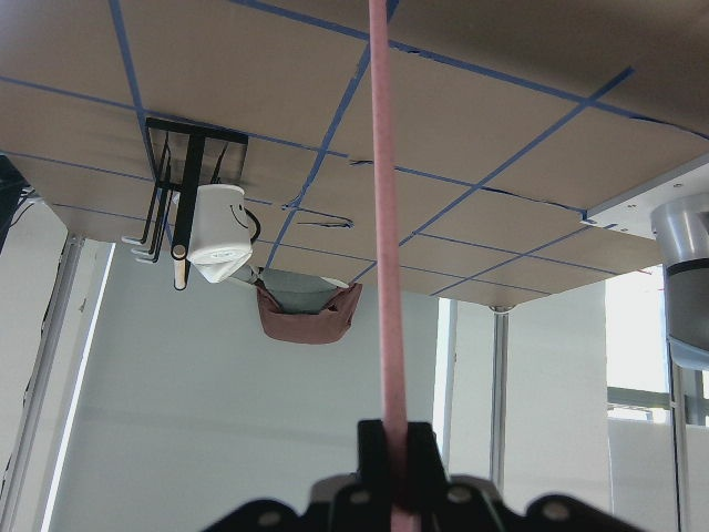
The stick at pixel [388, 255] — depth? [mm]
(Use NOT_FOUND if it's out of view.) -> 159 mm
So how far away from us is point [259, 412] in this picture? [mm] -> 2408 mm
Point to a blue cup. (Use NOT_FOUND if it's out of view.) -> NOT_FOUND
